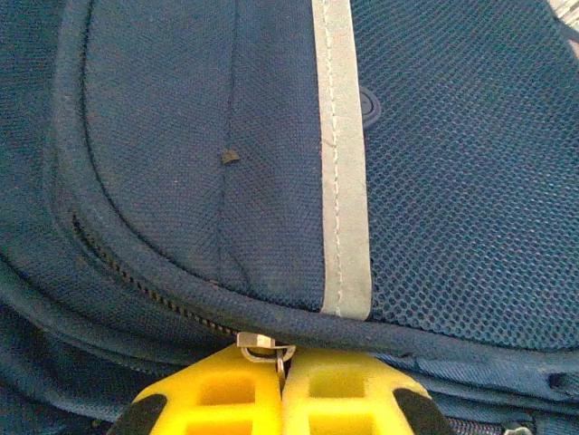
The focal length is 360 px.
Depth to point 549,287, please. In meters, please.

0.094

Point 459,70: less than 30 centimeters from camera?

Yep.

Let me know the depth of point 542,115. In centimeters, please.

11.6

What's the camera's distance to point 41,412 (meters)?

0.107

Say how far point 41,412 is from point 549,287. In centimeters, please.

15.1

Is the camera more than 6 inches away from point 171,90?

Nope.

